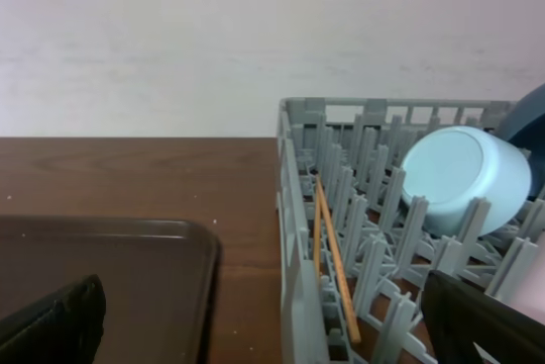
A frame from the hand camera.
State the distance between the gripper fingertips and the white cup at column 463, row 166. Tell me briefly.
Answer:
About 29.3 cm straight-line.
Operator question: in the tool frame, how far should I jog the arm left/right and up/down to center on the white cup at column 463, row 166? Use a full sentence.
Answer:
Move the gripper 19.5 cm to the right and 4.4 cm down.
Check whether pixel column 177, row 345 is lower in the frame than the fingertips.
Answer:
Yes.
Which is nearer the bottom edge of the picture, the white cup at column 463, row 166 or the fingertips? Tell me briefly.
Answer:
The fingertips are closer to the bottom edge than the white cup at column 463, row 166.
